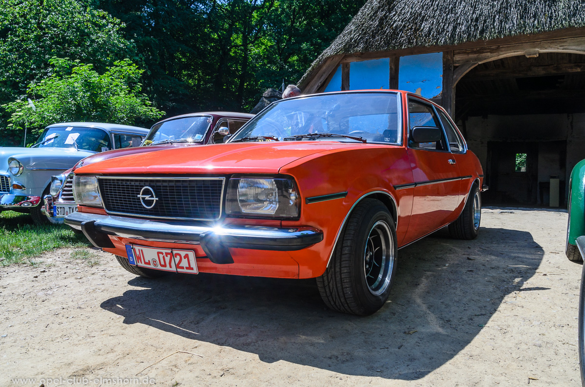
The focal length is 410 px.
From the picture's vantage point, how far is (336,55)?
9391 mm

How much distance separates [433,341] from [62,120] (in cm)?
872

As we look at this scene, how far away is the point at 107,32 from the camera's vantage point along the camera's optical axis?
14.2m

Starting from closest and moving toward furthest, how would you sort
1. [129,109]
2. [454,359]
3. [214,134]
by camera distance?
1. [454,359]
2. [214,134]
3. [129,109]

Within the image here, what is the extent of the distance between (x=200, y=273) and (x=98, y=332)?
1177 mm

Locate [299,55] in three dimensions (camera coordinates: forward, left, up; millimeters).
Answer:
(23000, -397, 7771)

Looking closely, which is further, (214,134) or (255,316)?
(214,134)

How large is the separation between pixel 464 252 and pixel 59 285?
12.3 ft

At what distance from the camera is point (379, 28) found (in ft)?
29.9

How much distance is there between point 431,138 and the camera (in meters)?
3.05

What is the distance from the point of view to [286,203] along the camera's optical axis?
2041mm

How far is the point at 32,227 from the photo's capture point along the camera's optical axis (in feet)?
18.9

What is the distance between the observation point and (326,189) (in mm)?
2125

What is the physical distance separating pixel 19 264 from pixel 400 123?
3.76 meters

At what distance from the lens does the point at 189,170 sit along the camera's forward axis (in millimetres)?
2236

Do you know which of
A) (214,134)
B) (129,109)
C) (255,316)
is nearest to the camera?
(255,316)

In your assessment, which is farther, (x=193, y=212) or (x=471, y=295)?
(x=471, y=295)

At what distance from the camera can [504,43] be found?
8.19 metres

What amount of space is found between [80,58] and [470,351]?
14482 mm

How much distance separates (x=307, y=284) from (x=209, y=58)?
24.9 meters

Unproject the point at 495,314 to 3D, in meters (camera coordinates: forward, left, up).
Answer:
(2.60, -1.29, -0.77)

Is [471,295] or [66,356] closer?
[66,356]

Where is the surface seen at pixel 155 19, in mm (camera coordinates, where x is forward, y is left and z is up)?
(21062, 7029, 8970)
